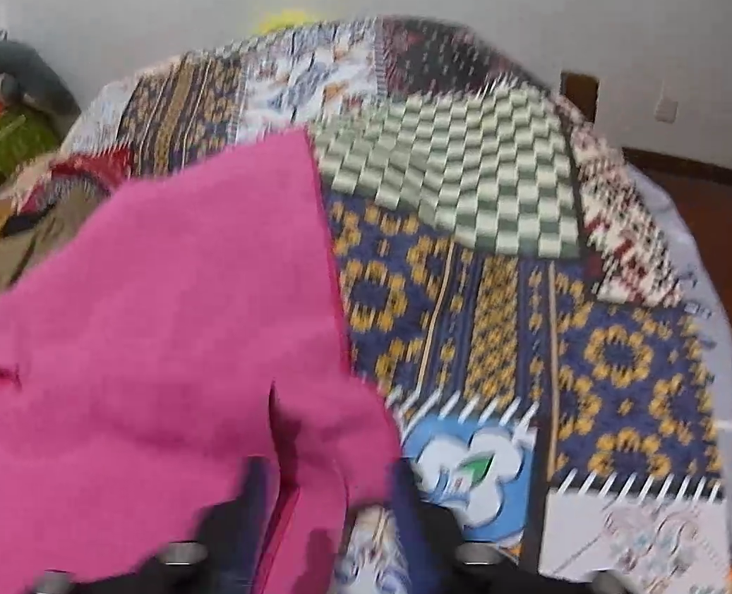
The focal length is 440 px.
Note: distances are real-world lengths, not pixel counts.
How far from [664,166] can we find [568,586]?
5.890ft

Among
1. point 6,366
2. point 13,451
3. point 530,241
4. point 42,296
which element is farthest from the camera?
point 530,241

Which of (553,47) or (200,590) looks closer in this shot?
(200,590)

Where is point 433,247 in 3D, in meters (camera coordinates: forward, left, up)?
(0.269, -0.042, 0.031)

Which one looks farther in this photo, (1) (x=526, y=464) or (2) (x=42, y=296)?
(2) (x=42, y=296)

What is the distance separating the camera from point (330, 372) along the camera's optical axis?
7.95 inches

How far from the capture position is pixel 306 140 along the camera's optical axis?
303 millimetres

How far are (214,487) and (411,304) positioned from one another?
5.70 inches

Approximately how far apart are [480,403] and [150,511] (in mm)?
160

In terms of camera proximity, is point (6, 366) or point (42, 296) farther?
point (42, 296)

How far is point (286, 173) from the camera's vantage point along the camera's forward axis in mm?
279

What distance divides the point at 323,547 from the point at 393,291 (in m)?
0.14

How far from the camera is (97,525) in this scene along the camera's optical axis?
12.2 cm

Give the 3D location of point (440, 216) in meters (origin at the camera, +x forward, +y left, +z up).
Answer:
(0.306, -0.053, 0.058)

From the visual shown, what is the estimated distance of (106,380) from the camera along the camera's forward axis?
166 mm

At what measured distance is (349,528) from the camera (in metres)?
0.16

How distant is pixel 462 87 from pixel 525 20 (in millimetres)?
1024

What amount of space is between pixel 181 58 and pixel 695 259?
0.77 metres

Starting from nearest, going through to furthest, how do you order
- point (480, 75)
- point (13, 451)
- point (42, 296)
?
point (13, 451) < point (42, 296) < point (480, 75)

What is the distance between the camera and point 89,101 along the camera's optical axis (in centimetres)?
130.3

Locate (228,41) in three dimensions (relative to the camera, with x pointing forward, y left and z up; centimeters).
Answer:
(119.4, 41.4, 85.0)

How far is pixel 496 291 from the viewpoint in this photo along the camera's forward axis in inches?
10.55

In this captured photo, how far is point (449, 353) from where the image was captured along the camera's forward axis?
233 millimetres
